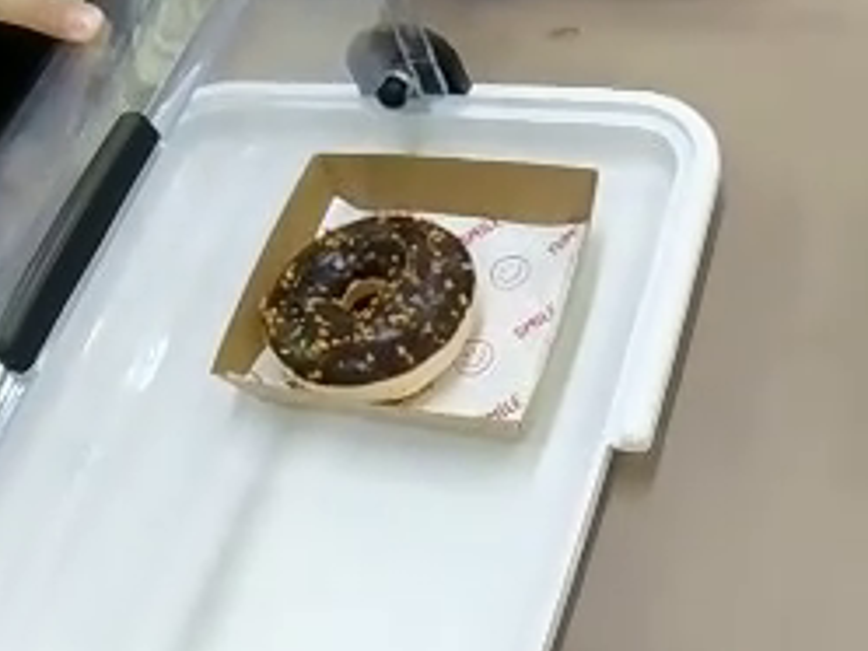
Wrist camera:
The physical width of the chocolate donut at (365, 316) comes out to 10 cm.
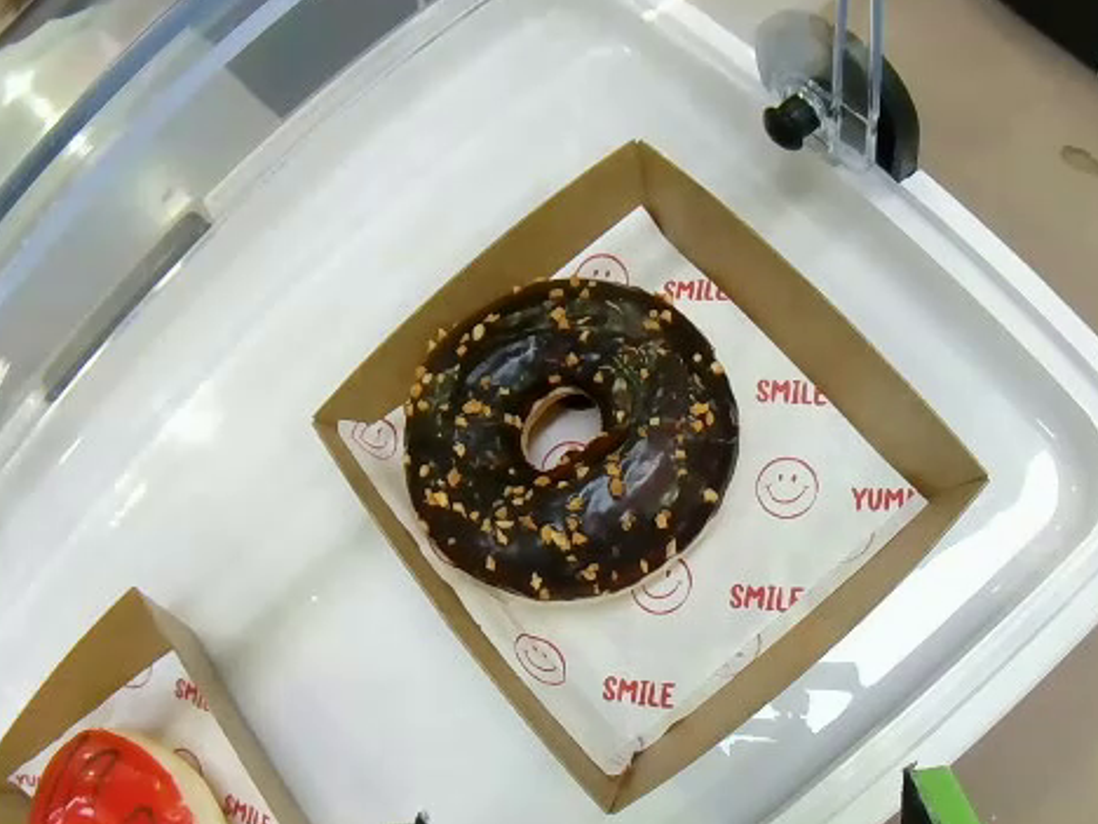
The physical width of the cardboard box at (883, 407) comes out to 14 cm.
